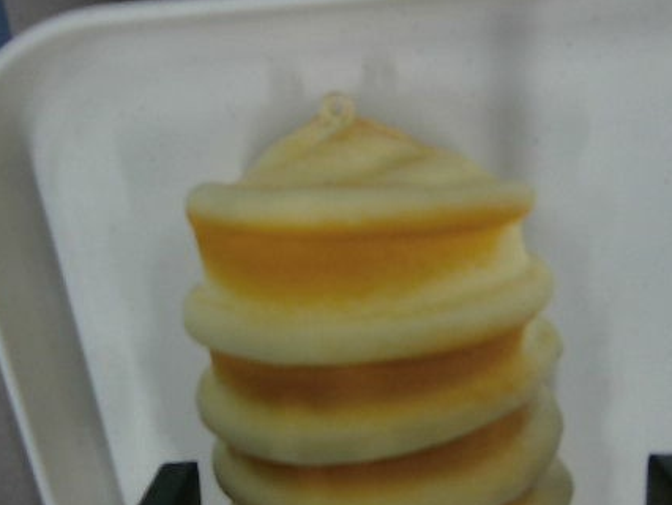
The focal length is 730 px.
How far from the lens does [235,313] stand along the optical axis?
0.116 metres

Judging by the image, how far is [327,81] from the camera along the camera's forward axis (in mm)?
134

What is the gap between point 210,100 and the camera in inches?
5.35

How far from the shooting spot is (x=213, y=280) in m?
0.120

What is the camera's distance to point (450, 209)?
0.108 metres

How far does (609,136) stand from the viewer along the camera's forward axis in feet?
0.450

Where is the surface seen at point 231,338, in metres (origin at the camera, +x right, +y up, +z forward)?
(-0.016, -0.013, 0.116)

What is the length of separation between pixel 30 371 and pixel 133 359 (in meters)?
0.020

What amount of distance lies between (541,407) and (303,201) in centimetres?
5.9

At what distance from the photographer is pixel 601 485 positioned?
0.171 metres

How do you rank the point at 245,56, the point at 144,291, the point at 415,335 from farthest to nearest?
the point at 144,291
the point at 245,56
the point at 415,335

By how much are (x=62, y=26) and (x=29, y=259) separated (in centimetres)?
4.9

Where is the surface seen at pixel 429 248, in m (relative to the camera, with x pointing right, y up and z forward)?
(0.014, 0.001, 0.109)

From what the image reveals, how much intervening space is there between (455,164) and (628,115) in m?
0.038

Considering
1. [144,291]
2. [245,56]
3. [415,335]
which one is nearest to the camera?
[415,335]

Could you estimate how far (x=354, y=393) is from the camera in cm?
11.3

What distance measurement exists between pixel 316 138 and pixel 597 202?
5.8 centimetres

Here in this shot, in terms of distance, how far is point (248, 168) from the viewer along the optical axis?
0.141 m

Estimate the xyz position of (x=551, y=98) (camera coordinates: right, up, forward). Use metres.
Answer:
(0.040, 0.029, 0.134)

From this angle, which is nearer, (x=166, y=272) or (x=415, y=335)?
(x=415, y=335)

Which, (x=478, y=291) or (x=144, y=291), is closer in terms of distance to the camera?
(x=478, y=291)

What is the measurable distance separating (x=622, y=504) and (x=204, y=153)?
0.409 feet

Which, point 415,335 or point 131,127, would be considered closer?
point 415,335
